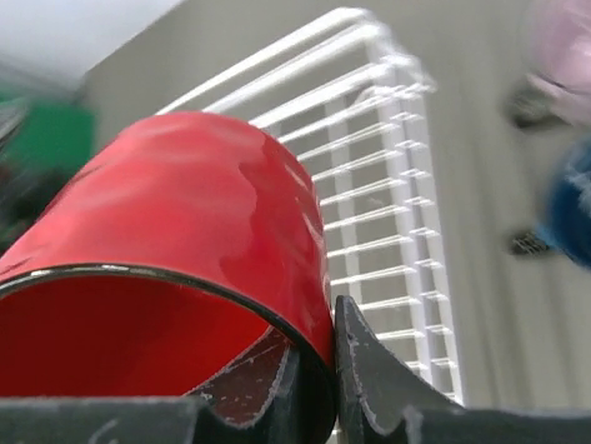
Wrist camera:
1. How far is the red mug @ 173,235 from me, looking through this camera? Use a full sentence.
The red mug @ 173,235 has a depth from the camera of 10.2 centimeters.
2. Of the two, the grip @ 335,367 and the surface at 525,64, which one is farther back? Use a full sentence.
In this photo, of the grip @ 335,367 and the surface at 525,64, the more distant one is the surface at 525,64.
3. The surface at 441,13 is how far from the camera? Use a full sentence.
Seen from the camera, the surface at 441,13 lies at a depth of 47.6 centimeters.
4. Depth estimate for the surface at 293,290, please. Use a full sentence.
The surface at 293,290 appears at a camera distance of 10.9 centimeters.
